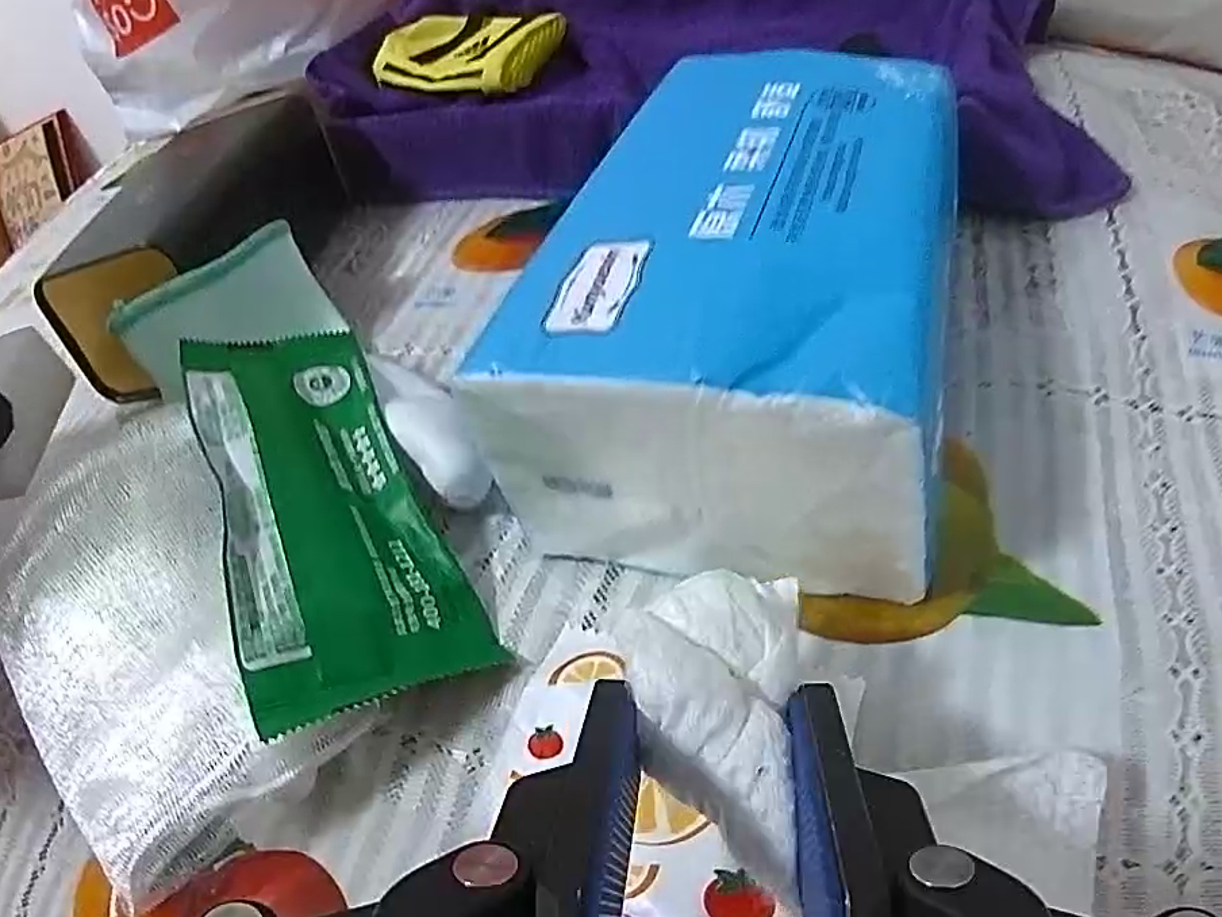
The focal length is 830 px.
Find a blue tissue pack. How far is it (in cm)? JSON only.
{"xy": [738, 307], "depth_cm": 14.5}
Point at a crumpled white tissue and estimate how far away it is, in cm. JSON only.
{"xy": [718, 672], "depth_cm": 11.5}
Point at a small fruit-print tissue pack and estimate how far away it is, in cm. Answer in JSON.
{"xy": [698, 896], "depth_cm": 13.4}
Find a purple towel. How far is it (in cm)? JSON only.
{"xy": [698, 37], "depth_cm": 39.2}
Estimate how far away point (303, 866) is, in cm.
14.3
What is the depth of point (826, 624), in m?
0.167
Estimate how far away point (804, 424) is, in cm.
13.5
